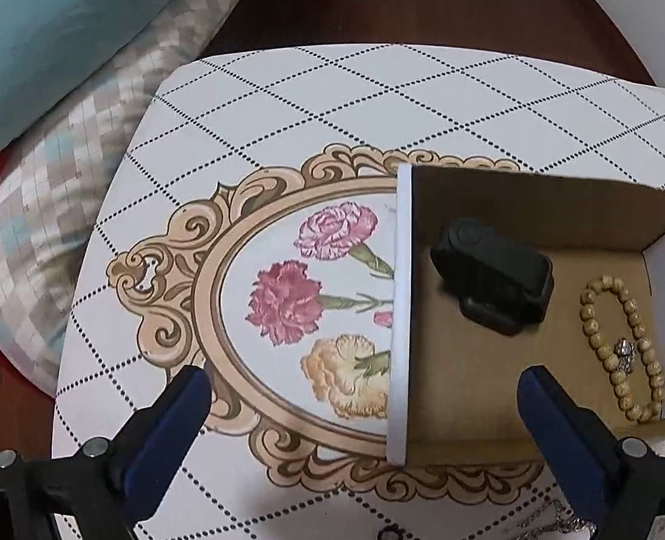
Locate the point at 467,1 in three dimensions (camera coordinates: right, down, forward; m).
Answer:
(0.461, -0.959, 1.009)

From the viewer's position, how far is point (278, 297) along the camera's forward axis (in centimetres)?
21.2

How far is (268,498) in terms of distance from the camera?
0.559 feet

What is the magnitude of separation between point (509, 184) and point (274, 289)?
0.453 feet

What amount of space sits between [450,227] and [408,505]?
0.141m

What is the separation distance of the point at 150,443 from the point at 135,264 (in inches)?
7.41

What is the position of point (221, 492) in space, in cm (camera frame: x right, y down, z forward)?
(-6.3, 12.3, 17.4)

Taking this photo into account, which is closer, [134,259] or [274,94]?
[134,259]

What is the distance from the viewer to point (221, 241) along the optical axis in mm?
230

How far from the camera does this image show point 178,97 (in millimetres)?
292

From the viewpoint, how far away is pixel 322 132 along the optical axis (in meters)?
0.253

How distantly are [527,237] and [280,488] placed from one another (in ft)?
0.633

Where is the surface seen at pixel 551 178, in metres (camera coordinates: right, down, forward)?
(0.097, -0.041, 0.142)

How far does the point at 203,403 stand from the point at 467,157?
21.6 cm

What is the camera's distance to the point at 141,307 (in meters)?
0.220

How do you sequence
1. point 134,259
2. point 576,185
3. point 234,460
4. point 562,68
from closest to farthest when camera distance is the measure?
point 576,185 < point 234,460 < point 134,259 < point 562,68

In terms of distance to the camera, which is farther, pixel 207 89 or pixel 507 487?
pixel 207 89

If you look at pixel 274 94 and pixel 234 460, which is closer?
pixel 234 460

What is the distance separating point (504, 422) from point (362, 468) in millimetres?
78

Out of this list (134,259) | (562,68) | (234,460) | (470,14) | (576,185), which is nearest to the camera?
(576,185)

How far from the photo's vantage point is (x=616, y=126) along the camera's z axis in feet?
0.754

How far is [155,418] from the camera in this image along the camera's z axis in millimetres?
83

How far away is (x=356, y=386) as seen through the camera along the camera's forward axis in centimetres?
18.7
